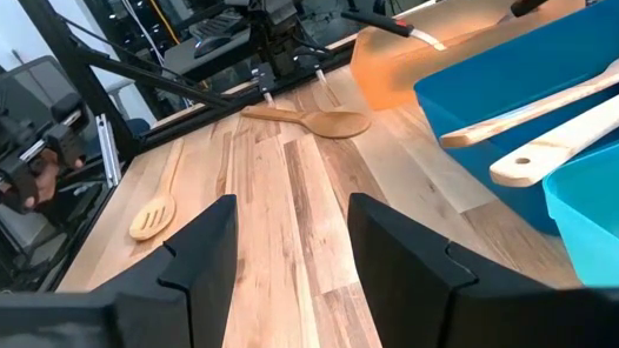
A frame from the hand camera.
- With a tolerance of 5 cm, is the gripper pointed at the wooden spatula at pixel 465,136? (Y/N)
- N
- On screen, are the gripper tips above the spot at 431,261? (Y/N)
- Y
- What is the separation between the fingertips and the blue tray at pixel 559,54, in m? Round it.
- about 0.41 m
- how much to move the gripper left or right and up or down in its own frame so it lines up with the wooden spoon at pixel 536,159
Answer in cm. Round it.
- 14 cm right, then 3 cm down
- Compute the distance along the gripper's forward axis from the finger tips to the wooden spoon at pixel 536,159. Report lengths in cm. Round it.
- about 10 cm
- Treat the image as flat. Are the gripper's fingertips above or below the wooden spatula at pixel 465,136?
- below
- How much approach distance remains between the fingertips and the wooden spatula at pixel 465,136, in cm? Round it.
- about 13 cm
